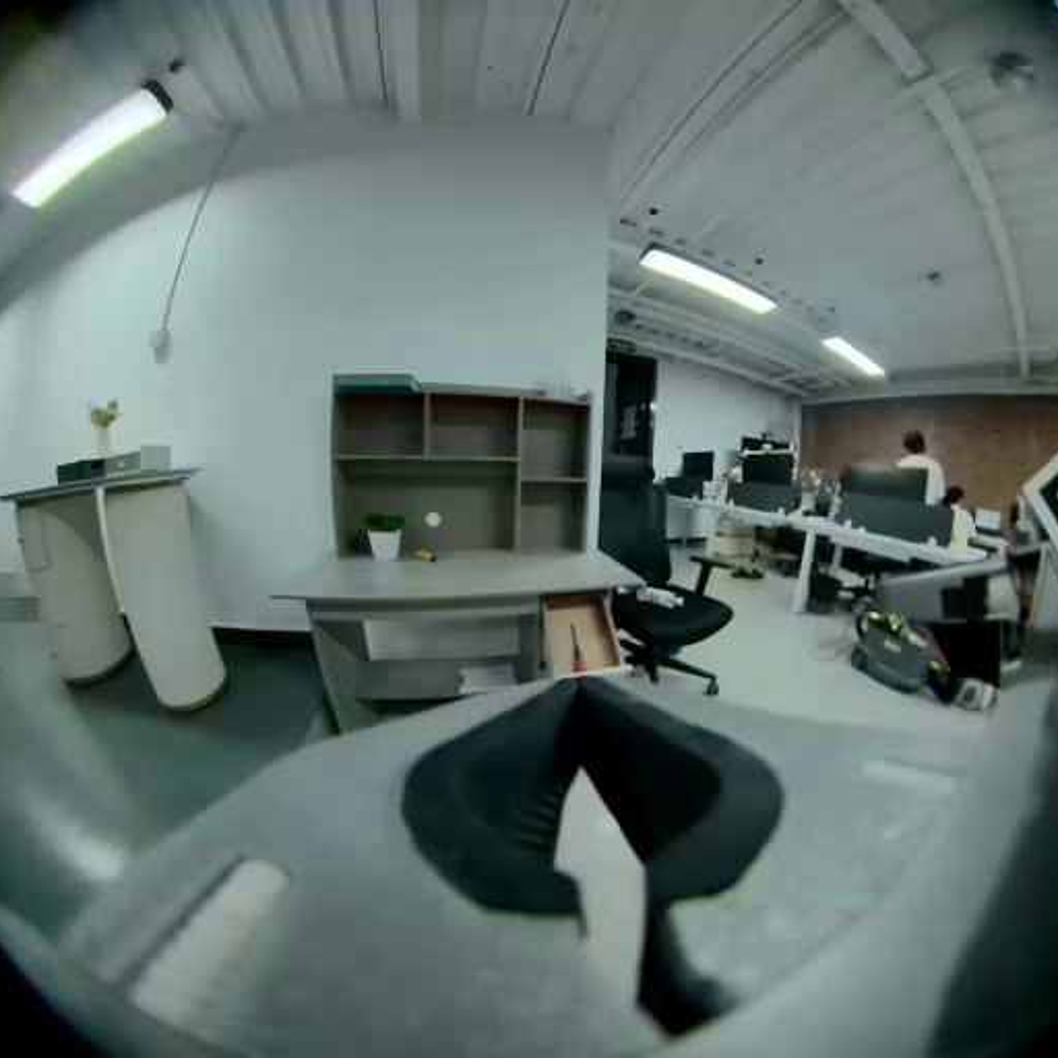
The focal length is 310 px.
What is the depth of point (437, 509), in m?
1.101
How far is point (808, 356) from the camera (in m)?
3.265
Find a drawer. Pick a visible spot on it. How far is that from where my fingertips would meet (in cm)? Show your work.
Where the fingertips would meet: pixel (590, 665), depth ≈ 11.0 cm
Drawer: pixel (579, 623), depth ≈ 89.9 cm
Forward = object depth - fingertip depth = 89.9 - 11.0 = 78.9 cm
Right of the fingertips ≈ 2.4 cm
Down from the fingertips ≈ 24.7 cm
Straight-line distance = sqrt(forward^2 + right^2 + down^2) = sqrt(78.9^2 + 2.4^2 + 24.7^2) = 82.7 cm
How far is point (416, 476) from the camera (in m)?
1.055
